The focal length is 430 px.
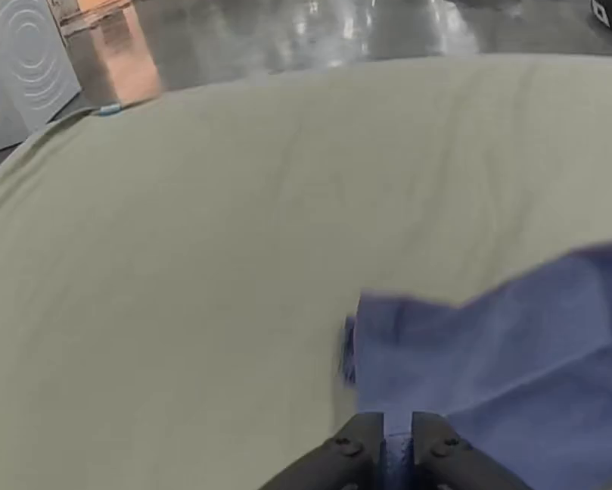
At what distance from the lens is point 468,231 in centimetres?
34.4

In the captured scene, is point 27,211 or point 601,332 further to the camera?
point 27,211

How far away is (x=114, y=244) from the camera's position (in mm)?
447

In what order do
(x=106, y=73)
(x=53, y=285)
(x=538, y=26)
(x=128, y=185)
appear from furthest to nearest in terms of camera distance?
(x=106, y=73)
(x=538, y=26)
(x=128, y=185)
(x=53, y=285)

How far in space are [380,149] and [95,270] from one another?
0.330 m

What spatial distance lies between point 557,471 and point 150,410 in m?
0.268

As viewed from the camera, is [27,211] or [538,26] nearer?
[27,211]

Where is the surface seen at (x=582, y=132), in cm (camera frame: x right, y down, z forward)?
(31.2, -13.1, 41.0)

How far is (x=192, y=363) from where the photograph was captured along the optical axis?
31.6 cm

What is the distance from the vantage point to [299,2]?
9.873 feet

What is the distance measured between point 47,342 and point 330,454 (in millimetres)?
380

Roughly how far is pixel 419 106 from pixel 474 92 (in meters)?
0.083

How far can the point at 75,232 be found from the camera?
485 mm

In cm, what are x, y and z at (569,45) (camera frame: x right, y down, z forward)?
(123.6, -98.6, 166.1)

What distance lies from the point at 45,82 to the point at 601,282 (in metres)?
2.746

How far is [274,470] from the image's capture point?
243 mm

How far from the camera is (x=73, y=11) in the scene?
5.711 meters

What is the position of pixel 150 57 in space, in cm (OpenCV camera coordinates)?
(-114.3, -128.1, 277.0)

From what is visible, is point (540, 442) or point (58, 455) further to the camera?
point (58, 455)

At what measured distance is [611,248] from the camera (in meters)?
0.259

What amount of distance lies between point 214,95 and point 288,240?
1.304 feet

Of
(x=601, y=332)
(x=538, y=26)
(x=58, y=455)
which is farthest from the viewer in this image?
(x=538, y=26)

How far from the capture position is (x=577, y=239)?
0.308 m
